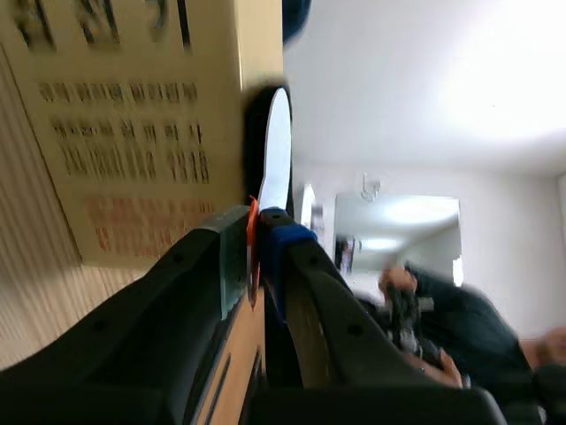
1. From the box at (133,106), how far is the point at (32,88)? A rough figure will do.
~5 centimeters
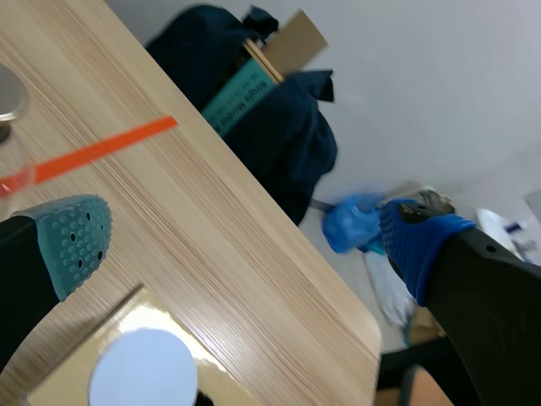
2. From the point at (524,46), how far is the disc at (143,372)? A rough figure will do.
~160 centimeters
